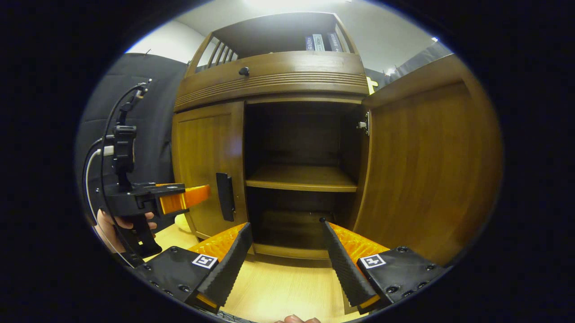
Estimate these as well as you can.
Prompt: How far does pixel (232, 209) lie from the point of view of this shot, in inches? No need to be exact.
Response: 13 in

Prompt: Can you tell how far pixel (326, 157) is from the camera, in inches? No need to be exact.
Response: 24 in

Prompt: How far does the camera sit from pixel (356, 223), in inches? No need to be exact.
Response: 12 in

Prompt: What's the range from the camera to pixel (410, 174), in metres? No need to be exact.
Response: 0.15 m

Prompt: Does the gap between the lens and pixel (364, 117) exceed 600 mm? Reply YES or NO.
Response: NO

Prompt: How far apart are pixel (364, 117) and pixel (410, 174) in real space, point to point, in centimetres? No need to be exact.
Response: 18 cm

